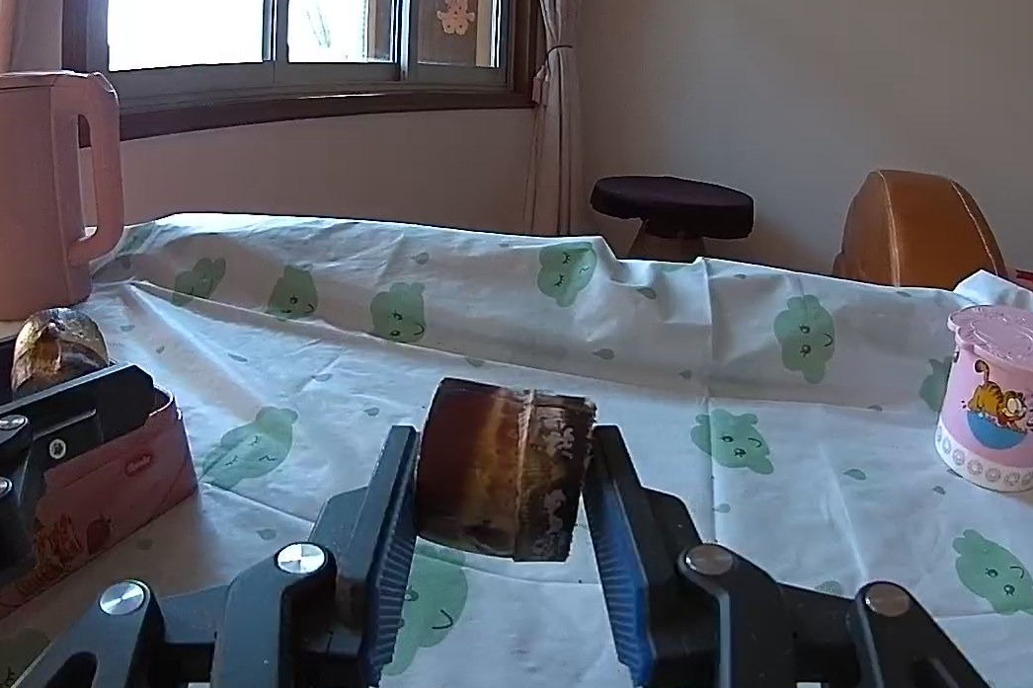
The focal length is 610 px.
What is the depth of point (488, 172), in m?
2.250
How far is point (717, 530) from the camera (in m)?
0.242
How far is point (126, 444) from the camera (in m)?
0.216
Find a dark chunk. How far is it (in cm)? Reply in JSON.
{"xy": [507, 471], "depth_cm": 10.0}
